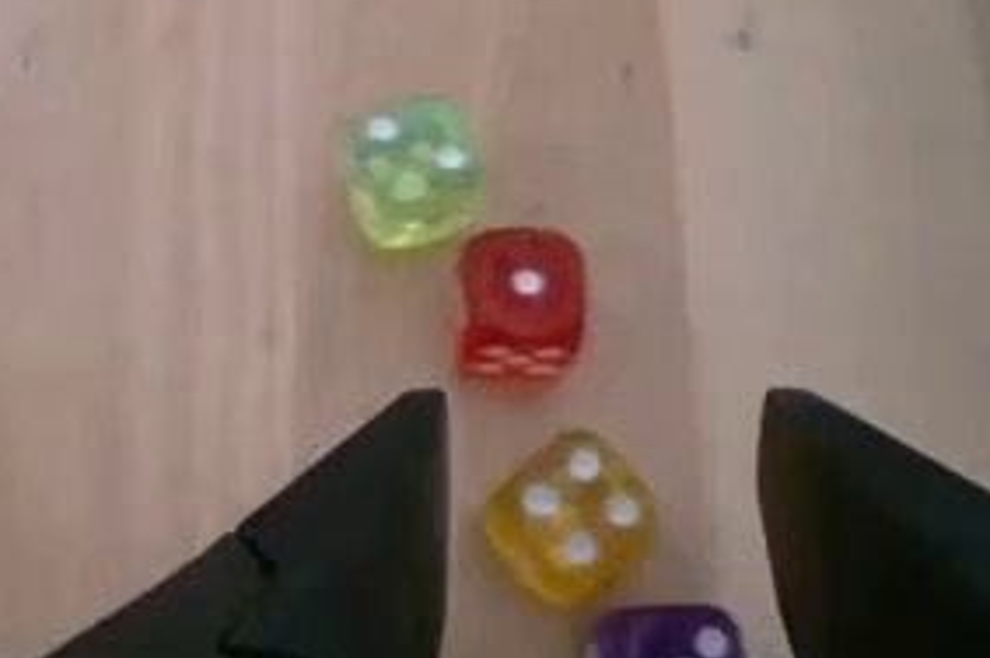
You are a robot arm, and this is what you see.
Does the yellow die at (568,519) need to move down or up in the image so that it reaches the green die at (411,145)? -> up
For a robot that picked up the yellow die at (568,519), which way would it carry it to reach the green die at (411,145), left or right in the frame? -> left
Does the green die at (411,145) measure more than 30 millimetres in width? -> Nope.
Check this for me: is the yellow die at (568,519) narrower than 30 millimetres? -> Yep.
